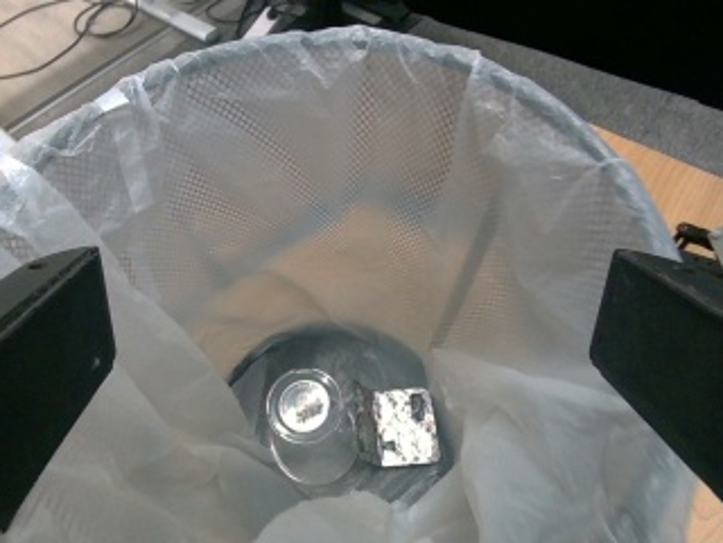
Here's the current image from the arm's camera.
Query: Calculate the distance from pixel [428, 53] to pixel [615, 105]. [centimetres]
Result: 147.2 centimetres
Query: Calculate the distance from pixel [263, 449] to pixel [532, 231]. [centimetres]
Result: 25.6 centimetres
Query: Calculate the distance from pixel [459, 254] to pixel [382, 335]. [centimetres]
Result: 14.1 centimetres
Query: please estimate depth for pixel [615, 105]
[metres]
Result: 1.449 metres
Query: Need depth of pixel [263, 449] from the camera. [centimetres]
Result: 35.8 centimetres
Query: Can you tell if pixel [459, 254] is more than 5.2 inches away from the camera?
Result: yes
